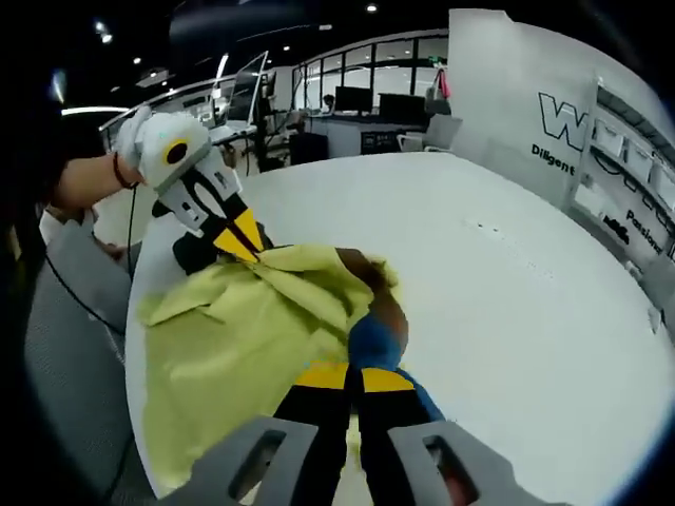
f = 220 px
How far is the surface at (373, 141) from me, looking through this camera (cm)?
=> 195.8
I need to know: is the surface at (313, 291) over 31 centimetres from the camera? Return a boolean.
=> False
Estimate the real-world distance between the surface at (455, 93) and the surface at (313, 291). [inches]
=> 110.0
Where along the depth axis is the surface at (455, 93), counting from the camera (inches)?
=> 69.6
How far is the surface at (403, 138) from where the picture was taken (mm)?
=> 1987
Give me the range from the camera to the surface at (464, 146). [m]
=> 2.077
